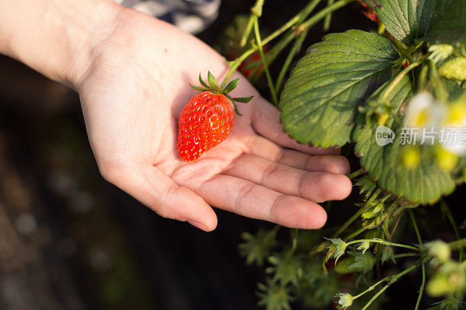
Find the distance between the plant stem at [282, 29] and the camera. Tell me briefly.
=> Somewhere near 10.7 in.
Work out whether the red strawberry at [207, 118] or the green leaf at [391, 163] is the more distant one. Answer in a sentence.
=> It's the red strawberry.
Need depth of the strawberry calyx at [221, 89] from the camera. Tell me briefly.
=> Approximately 10.0 in.
